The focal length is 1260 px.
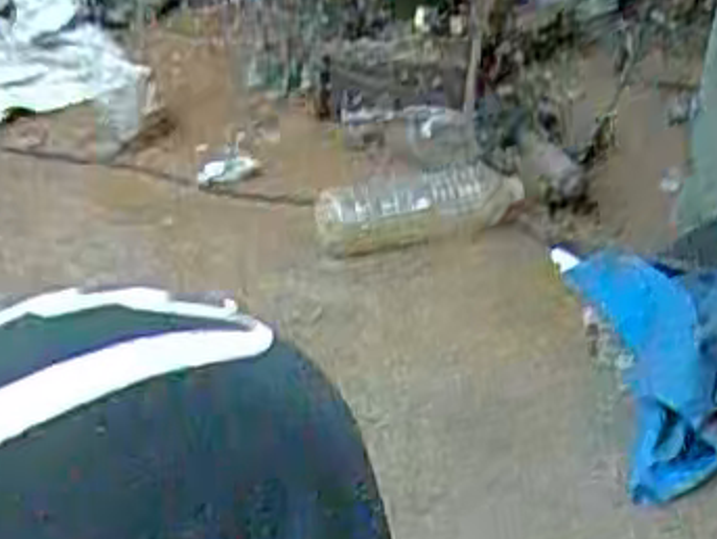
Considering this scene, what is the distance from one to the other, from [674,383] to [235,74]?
83.8 cm

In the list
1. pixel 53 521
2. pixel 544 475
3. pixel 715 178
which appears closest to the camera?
pixel 53 521

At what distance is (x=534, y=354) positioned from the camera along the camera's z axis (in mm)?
1277

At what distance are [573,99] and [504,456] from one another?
0.698 m

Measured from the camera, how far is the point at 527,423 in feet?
3.991

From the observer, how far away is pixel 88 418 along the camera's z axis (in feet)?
0.816

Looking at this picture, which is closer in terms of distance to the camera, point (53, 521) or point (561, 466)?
point (53, 521)

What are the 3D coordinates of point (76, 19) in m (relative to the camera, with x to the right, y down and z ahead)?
(-0.376, -0.330, 1.743)

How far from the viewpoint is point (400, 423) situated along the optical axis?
48.60 inches

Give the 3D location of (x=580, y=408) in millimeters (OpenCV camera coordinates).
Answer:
(215, 135, 1215)

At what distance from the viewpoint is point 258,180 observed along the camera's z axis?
1.501m

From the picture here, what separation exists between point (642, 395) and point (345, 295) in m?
0.356

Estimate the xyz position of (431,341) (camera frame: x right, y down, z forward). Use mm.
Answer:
(77, 77, 1328)

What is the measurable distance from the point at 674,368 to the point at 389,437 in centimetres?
27.9

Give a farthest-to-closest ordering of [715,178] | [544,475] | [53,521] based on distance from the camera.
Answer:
1. [715,178]
2. [544,475]
3. [53,521]

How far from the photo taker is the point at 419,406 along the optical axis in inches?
49.47

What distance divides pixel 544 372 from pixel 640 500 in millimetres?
171

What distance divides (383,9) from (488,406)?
27.36 inches

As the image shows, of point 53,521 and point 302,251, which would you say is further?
point 302,251

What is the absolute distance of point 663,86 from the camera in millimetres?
1734

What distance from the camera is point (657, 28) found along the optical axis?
1.693 m

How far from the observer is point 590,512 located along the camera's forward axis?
1144 millimetres

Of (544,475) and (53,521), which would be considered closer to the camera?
(53,521)
